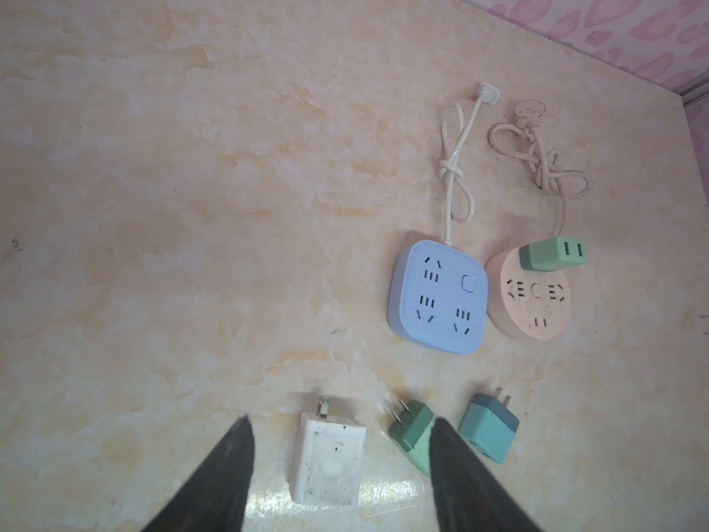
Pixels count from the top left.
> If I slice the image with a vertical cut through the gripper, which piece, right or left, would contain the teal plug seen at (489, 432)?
right
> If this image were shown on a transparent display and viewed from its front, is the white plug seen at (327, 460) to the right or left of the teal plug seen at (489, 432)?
left
